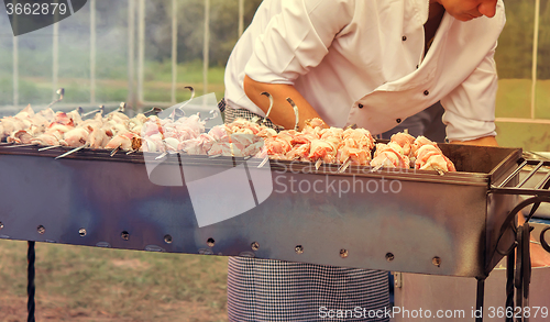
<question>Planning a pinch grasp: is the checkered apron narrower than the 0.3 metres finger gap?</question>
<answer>no</answer>
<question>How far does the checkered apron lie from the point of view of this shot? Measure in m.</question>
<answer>The camera is 2.45 metres from the checkered apron.</answer>
